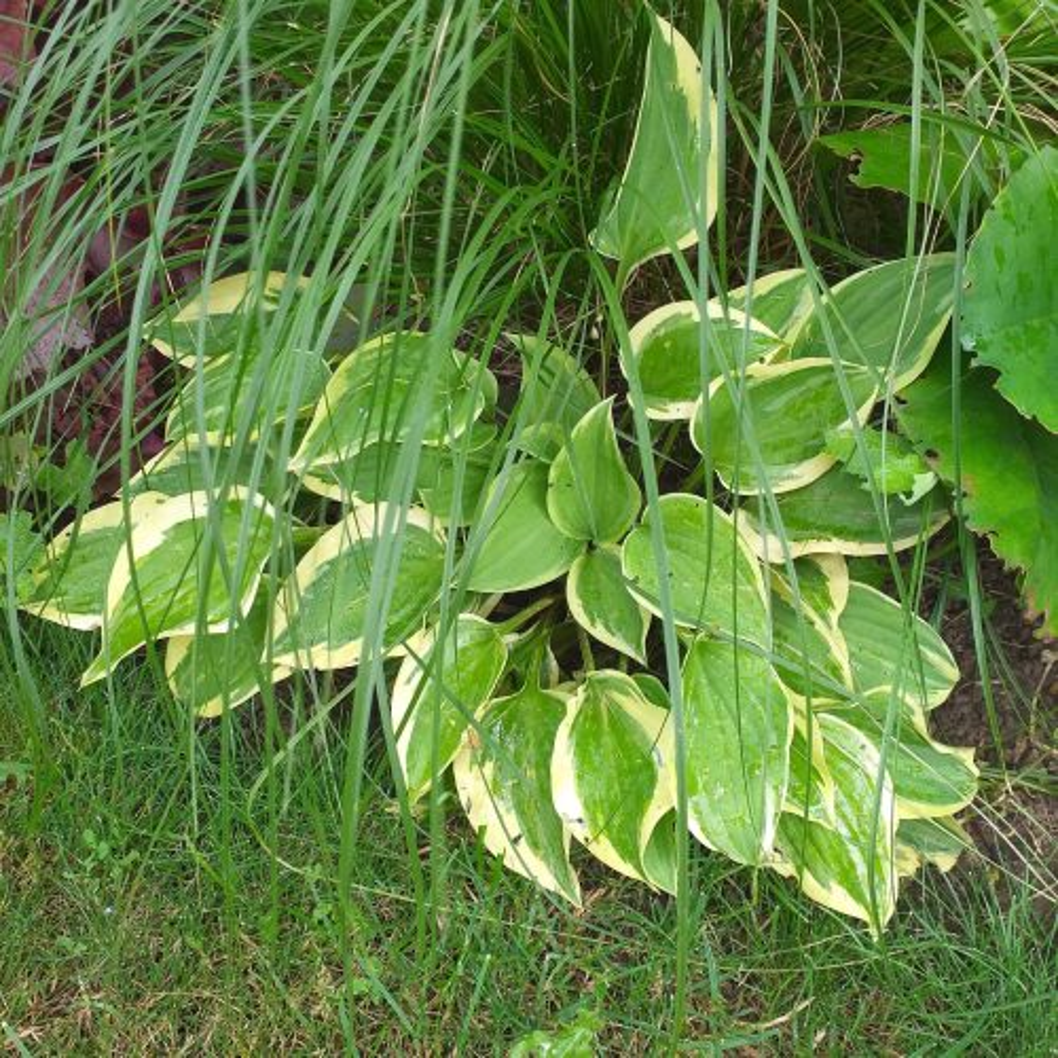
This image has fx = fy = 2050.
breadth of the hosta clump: 0.5 m
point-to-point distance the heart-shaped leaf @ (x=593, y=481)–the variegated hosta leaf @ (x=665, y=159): 0.2 m
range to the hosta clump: 1.3 m
